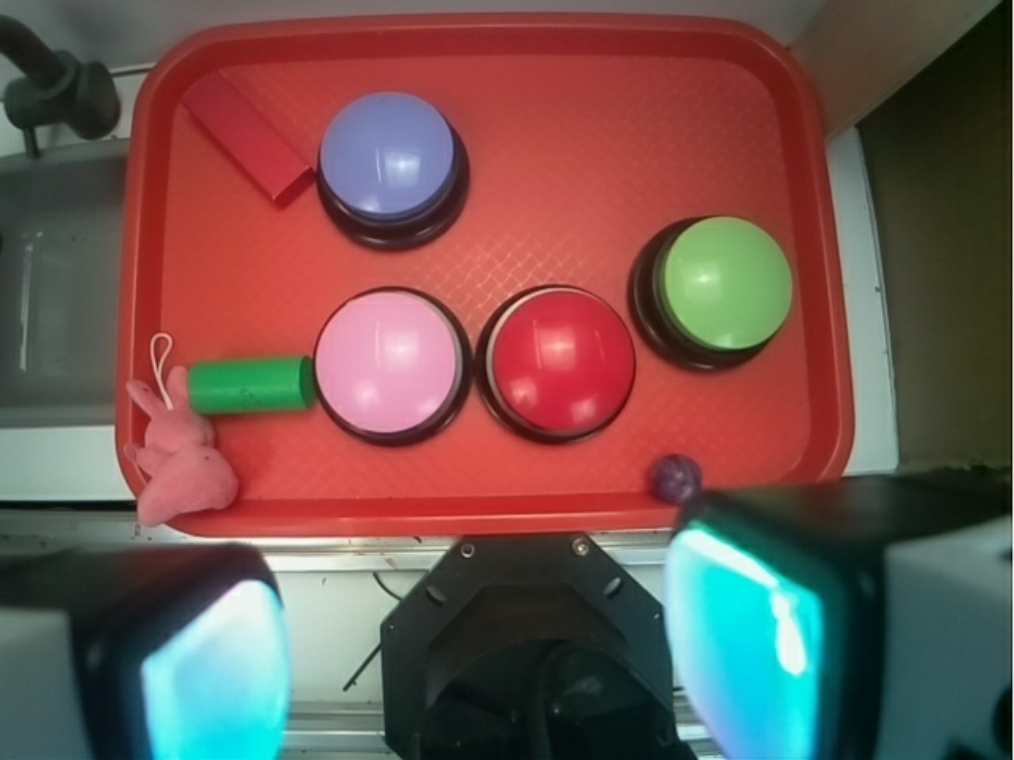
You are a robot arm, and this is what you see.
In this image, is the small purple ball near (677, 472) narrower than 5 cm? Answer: yep
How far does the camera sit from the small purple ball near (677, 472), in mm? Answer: 281 mm
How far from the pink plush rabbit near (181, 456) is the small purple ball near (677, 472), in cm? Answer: 26 cm
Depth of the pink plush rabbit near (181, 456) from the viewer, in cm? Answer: 25 cm
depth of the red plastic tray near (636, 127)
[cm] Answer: 31 cm
